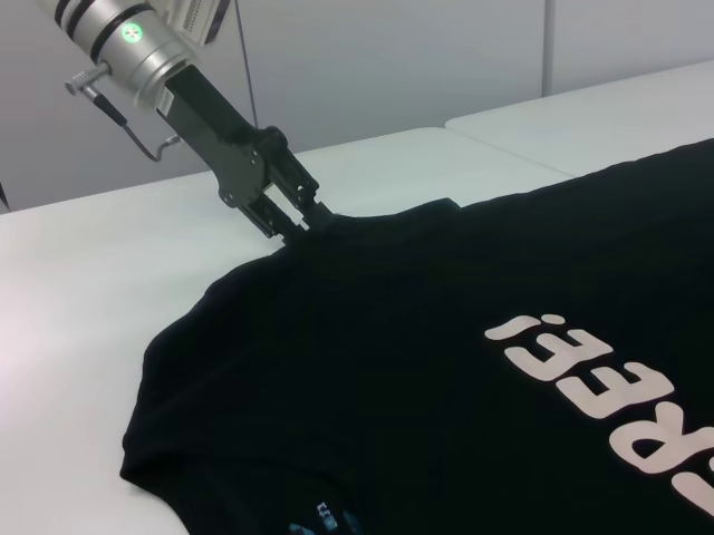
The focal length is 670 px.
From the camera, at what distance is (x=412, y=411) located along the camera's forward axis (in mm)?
342

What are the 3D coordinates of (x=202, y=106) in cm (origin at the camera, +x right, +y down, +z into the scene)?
(-11.2, -11.4, 47.2)

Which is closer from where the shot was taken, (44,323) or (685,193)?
(44,323)

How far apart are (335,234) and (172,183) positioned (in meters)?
0.269

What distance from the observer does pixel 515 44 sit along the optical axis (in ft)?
3.033

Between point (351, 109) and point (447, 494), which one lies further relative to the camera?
point (351, 109)

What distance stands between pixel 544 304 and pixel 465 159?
32.1cm

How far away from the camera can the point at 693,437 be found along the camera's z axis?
309mm

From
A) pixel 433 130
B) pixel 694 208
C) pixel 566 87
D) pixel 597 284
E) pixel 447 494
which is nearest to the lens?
pixel 447 494

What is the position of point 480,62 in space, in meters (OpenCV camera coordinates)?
(0.159, -0.283, 0.926)

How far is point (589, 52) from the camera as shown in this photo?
0.954m

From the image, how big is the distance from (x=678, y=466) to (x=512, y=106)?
0.677m

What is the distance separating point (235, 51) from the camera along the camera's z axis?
875 millimetres

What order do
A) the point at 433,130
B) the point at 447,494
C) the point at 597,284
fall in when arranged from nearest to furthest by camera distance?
the point at 447,494
the point at 597,284
the point at 433,130

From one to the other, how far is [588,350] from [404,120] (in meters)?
0.623

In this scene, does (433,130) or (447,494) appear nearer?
(447,494)

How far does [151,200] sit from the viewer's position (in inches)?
26.88

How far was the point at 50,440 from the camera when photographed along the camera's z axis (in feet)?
1.159

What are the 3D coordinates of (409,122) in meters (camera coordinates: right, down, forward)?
(0.065, -0.207, 0.946)

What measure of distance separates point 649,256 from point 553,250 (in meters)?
0.063

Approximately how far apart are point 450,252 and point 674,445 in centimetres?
22.7

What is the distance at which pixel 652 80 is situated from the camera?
948mm

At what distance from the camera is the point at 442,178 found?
665 mm
